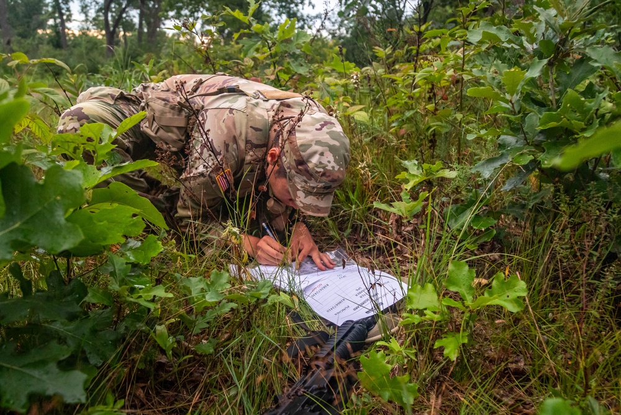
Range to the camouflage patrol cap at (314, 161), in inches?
Around 49.0 in.
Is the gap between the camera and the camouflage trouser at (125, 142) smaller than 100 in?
Yes.
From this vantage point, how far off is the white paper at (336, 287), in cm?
I'd estimate 120.7 cm.
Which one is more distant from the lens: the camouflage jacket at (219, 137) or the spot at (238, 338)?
My answer is the camouflage jacket at (219, 137).
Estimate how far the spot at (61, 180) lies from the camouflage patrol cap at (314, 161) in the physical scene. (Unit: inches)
23.6 in or so.
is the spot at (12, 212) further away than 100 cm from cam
No.
